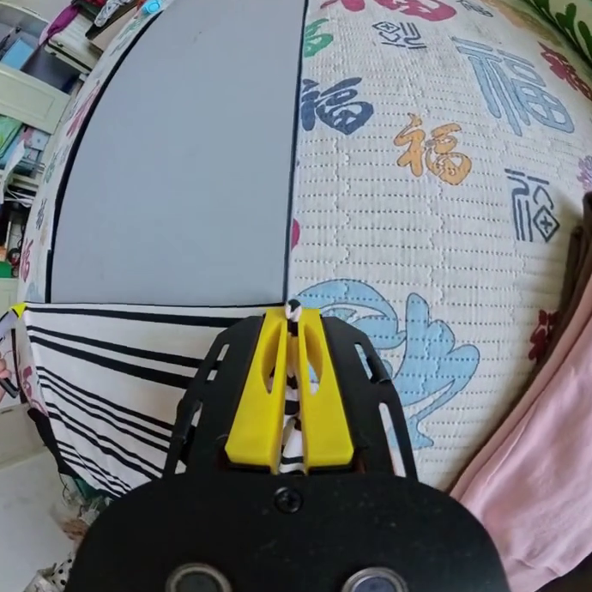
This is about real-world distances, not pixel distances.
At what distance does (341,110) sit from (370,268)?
18.6 centimetres

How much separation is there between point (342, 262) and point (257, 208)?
10.2 centimetres

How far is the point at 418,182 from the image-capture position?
20.9cm

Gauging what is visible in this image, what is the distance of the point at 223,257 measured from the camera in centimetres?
24.5

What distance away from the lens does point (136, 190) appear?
290mm

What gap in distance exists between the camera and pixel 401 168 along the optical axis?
0.701 ft

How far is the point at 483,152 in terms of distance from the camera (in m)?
0.19

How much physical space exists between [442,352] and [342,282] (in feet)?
0.38

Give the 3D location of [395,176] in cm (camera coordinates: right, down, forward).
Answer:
(9.8, -11.9, 21.5)

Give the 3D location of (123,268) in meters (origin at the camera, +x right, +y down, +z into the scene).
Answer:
(-0.237, -0.043, 0.287)

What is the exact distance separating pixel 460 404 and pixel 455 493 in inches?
4.16

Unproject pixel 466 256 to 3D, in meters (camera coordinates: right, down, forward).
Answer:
(0.160, -0.041, 0.197)

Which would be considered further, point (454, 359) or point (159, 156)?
point (159, 156)

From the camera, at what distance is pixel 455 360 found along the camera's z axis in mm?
195

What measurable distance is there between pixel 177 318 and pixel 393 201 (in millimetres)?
259

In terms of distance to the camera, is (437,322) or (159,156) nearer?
(437,322)

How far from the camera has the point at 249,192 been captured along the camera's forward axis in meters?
0.24

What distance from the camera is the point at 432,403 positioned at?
199 millimetres

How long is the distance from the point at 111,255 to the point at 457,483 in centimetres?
53.2

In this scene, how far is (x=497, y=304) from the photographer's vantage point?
0.612 ft

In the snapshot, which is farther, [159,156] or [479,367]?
[159,156]
